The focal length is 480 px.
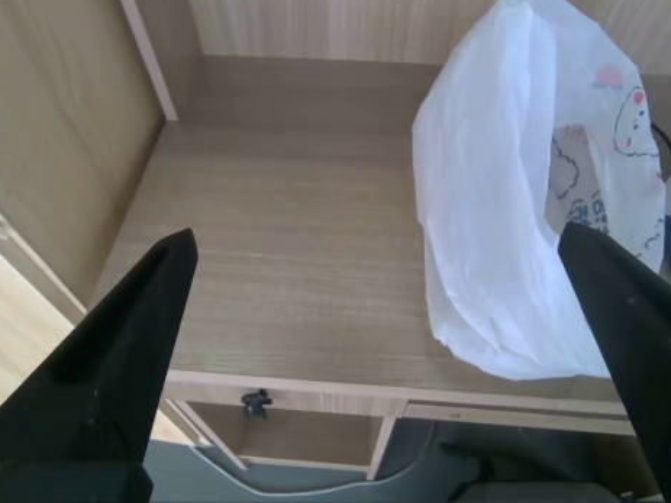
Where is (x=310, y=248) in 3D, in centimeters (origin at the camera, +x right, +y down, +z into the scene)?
(-2.7, -0.2, 50.1)

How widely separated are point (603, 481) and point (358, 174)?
906 mm

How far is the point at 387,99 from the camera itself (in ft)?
2.120

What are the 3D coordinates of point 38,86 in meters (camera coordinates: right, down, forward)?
(-0.257, -0.143, 0.417)

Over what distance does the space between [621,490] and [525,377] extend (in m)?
0.814

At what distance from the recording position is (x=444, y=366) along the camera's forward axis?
16.85 inches

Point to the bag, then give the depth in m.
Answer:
[535, 210], 0.330 m

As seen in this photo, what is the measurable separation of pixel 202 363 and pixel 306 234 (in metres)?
0.169

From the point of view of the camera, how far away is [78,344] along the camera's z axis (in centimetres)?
8.7

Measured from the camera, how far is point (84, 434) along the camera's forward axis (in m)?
0.073

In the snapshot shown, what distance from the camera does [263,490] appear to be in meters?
1.008

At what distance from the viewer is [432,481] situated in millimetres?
1020

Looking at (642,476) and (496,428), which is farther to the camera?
(496,428)

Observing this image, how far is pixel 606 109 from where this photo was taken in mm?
498

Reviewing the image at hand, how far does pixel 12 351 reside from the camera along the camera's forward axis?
0.635 metres

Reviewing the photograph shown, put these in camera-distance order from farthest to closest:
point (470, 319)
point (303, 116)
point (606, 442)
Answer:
point (606, 442) → point (303, 116) → point (470, 319)

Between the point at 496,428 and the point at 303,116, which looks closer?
the point at 303,116

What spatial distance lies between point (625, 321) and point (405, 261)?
15.45 inches
